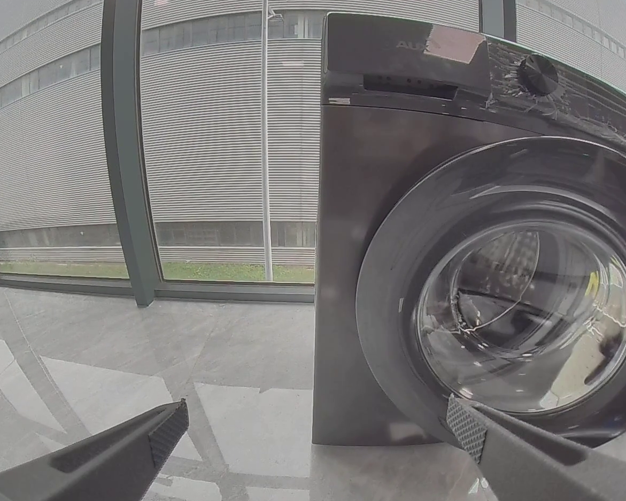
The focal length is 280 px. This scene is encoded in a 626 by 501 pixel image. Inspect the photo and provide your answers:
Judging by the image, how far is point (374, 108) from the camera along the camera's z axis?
0.318m

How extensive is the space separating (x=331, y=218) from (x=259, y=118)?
81.6 cm

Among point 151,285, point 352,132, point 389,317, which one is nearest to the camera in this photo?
point 352,132

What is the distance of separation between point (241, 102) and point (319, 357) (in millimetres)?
961

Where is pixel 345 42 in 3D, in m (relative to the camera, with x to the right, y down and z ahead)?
(0.038, -0.249, 0.288)

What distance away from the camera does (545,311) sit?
412mm

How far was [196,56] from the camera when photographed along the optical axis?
916mm

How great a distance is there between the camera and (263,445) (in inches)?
22.95

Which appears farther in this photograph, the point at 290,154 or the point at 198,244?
the point at 198,244

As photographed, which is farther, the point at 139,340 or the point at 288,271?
the point at 288,271

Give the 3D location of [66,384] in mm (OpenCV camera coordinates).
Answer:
(-817, 432, 665)

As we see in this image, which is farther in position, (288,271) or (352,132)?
(288,271)

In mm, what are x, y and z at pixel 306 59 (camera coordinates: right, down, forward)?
(-25, -712, 920)

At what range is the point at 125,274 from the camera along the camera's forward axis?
1.245 m

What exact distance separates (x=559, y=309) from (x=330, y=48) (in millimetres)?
561

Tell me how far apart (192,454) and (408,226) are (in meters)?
0.692

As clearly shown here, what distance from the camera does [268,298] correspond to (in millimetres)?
1205

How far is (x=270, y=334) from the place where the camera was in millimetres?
1008

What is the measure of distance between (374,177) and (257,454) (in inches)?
25.63

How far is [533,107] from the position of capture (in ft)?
0.959

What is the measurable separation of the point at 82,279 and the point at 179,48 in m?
1.248

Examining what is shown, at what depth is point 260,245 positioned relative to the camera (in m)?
1.202

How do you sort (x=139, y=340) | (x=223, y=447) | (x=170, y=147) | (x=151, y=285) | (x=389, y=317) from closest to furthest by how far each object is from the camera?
(x=389, y=317) < (x=223, y=447) < (x=139, y=340) < (x=170, y=147) < (x=151, y=285)
